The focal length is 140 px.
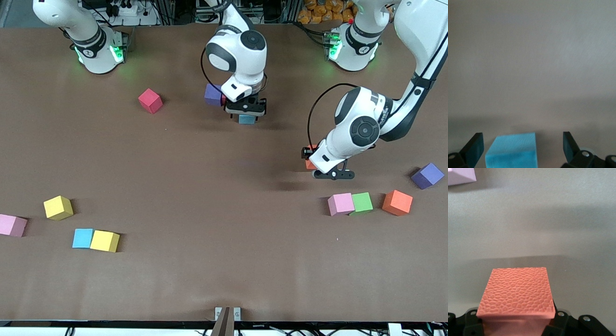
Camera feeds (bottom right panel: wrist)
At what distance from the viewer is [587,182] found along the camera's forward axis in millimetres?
179

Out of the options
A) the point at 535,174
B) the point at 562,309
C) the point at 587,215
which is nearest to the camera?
the point at 535,174

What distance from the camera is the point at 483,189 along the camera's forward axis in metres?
0.173

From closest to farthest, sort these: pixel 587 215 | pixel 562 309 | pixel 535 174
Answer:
pixel 535 174
pixel 587 215
pixel 562 309

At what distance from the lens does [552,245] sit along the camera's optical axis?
0.205m

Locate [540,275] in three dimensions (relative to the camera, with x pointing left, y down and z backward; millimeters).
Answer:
(-9, 24, -140)

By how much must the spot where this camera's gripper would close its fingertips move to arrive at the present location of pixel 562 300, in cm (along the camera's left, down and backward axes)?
(-6.6, 2.1, -7.5)

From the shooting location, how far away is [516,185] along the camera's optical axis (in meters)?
0.175

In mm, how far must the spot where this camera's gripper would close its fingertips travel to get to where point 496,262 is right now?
77

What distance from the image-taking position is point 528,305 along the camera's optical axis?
4.12 inches

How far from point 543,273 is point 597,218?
0.120m

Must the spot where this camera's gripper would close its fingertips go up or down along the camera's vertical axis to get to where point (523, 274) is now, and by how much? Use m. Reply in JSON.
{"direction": "up", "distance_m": 0.040}

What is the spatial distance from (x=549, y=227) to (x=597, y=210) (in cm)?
7.1

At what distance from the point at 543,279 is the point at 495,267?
0.102 metres

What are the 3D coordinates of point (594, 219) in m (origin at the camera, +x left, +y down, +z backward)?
(-0.090, -0.047, -0.196)

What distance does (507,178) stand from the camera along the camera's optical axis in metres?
0.171

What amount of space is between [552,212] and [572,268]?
0.313 feet

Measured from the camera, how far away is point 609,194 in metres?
0.186

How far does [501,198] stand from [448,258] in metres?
0.120

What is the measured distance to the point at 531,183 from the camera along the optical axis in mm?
175

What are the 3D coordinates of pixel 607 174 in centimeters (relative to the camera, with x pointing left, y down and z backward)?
(-9.8, -10.0, -17.8)

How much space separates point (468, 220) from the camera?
18.5 cm

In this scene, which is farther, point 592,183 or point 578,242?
point 578,242

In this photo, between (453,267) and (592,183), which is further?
(453,267)

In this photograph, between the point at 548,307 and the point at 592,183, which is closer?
the point at 548,307

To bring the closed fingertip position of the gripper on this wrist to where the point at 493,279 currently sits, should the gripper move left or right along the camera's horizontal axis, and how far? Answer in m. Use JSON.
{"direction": "left", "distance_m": 0.024}

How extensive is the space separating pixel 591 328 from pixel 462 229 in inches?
7.41
